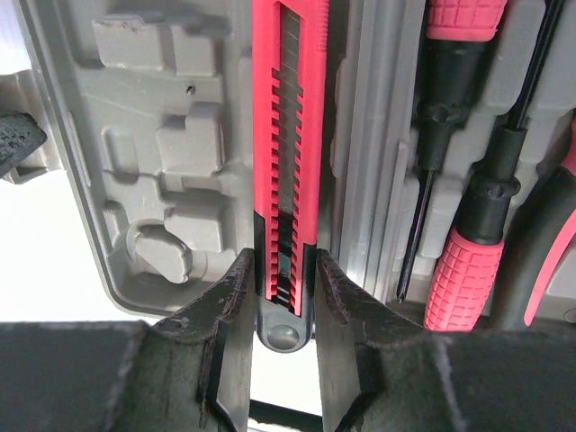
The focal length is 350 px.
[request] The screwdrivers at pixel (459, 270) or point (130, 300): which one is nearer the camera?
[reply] the screwdrivers at pixel (459, 270)
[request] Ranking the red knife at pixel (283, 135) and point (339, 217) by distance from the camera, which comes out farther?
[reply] point (339, 217)
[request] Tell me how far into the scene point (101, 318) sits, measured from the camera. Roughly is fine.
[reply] 0.23 metres
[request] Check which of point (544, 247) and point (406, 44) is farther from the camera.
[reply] point (544, 247)
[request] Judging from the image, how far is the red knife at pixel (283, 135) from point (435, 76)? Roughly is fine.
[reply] 0.05 metres
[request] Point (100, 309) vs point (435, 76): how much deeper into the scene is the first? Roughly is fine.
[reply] 0.12 metres
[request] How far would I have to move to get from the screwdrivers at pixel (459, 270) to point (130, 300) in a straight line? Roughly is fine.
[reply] 0.16 metres
